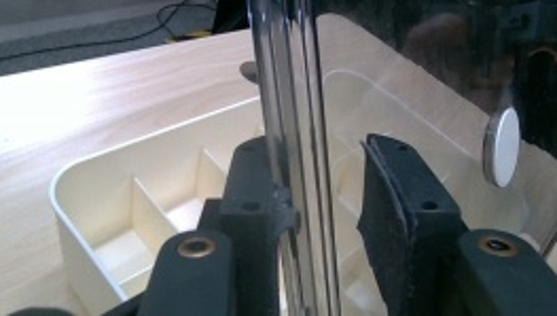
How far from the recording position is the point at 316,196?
91 mm

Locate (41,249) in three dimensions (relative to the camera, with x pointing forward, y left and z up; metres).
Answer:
(0.299, 0.155, -0.059)

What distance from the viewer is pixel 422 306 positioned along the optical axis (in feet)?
0.259

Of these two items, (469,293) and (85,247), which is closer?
(469,293)

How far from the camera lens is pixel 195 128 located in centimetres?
31.7

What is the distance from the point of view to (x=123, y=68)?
1.523ft

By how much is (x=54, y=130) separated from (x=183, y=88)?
136mm

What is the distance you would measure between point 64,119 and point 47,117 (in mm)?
13

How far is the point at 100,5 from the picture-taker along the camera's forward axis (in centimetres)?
175.2

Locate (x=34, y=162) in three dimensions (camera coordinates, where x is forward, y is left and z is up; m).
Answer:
(0.349, 0.186, -0.003)

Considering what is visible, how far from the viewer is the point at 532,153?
0.933 feet

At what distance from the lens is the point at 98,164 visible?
0.885 ft

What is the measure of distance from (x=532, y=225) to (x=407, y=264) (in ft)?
0.748

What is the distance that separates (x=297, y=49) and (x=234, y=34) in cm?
50.9

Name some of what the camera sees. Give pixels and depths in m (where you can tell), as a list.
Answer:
- lid (422,49)
- tray (94,198): 0.283 m

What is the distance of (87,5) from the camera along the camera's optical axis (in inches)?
67.86

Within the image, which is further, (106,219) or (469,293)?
(106,219)

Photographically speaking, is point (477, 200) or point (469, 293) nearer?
point (469, 293)
